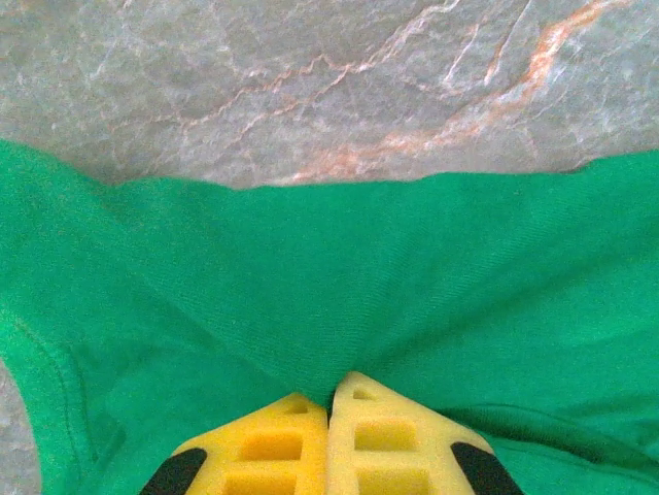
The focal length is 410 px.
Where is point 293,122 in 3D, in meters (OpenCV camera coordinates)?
(-0.011, -0.044, 0.140)

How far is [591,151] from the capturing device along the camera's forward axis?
13.5 centimetres

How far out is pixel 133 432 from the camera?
142mm

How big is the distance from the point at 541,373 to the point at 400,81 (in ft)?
0.350

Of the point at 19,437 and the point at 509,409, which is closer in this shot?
the point at 509,409

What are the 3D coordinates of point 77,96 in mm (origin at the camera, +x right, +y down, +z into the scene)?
(-88, -54, 143)

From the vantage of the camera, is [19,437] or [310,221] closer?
[310,221]

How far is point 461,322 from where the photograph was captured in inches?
5.07

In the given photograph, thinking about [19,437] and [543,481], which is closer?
[543,481]

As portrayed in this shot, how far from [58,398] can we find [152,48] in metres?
0.129

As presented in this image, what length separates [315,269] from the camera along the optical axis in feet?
0.416

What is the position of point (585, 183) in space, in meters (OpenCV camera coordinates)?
(0.083, -0.021, 0.127)

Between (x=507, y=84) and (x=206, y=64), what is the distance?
0.338ft

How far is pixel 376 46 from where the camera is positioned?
136 mm

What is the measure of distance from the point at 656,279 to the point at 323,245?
0.104 metres

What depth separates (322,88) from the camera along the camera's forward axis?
0.454 feet

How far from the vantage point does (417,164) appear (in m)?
0.139

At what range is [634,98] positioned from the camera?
13.3 cm

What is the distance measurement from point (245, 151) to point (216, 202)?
0.84 inches

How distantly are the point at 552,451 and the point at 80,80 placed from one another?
0.682 feet

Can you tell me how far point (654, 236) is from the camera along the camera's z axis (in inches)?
4.99
